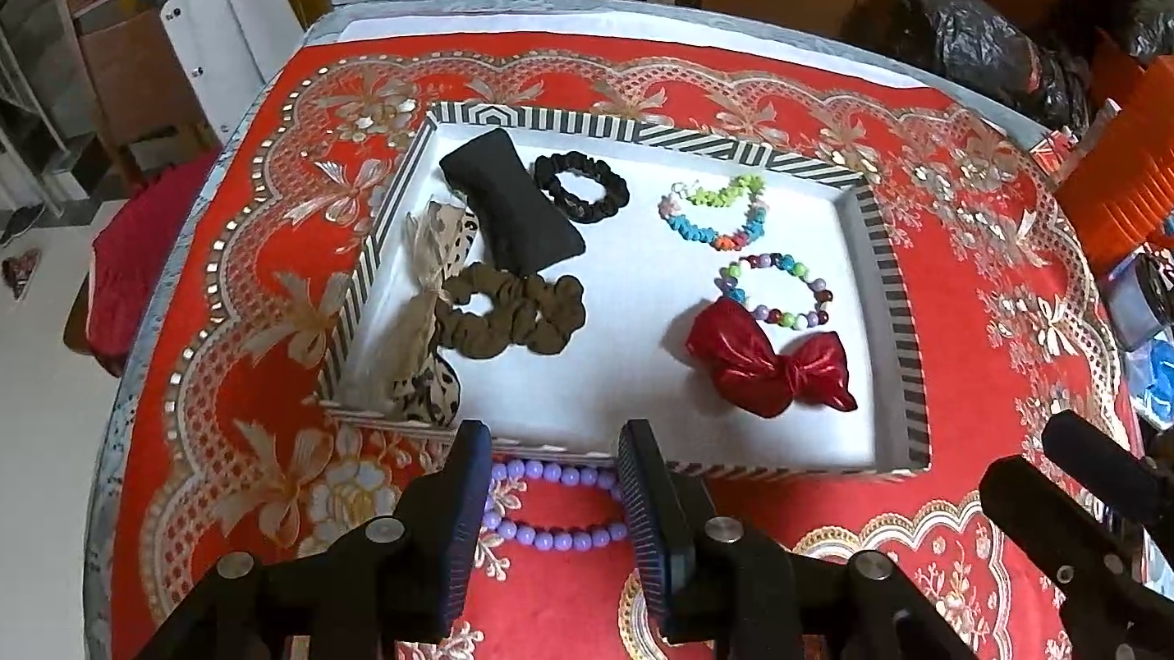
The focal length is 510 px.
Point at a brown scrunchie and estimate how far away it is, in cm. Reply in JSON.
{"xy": [536, 314], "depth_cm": 27.2}
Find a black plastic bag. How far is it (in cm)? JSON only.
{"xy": [942, 29], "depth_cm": 57.1}
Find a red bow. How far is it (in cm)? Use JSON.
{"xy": [754, 378], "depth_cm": 25.3}
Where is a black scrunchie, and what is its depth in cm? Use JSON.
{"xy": [577, 162], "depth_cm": 33.8}
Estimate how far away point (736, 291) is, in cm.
29.7
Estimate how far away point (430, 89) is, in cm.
40.3
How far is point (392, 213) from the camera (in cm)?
29.6
